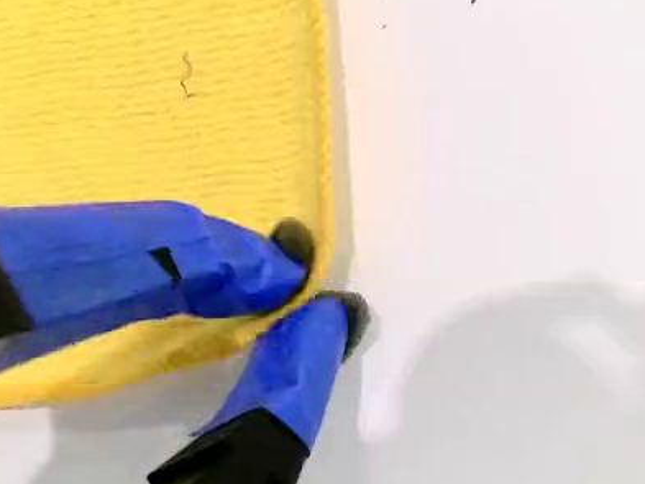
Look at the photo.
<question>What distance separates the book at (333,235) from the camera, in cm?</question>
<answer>Not found.</answer>
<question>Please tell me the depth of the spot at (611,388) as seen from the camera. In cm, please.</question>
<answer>Around 14.5 cm.</answer>
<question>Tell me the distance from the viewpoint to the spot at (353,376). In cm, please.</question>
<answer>Around 16.3 cm.</answer>
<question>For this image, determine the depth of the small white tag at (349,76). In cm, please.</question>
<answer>No small white tag in view.</answer>
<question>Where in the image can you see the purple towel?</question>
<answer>No purple towel in this image.</answer>
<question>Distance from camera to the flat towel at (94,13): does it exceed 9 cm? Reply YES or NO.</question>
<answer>YES.</answer>
